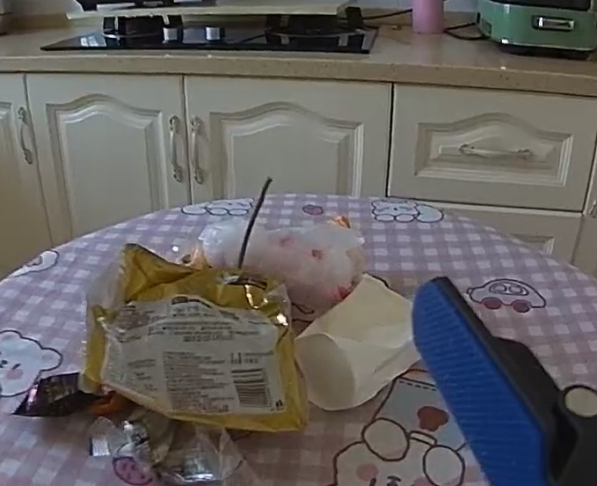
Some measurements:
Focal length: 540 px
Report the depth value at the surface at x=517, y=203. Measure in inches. about 39.3 inches
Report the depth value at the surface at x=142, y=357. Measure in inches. about 11.1 inches
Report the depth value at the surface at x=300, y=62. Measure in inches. about 37.5 inches
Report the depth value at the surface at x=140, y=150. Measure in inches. about 44.0 inches
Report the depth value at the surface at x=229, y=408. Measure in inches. about 11.4 inches
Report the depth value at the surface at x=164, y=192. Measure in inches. about 45.4 inches
